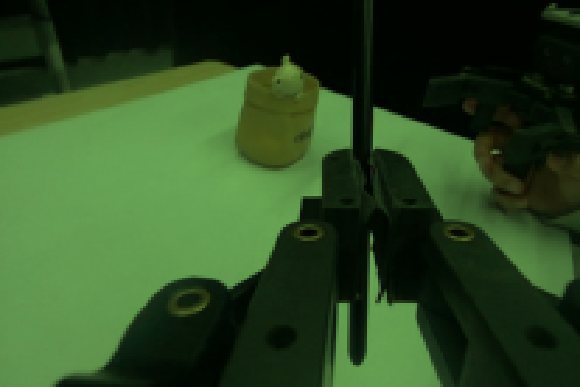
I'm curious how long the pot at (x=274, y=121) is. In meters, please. 0.105 metres.
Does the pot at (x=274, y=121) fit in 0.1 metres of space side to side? Yes.
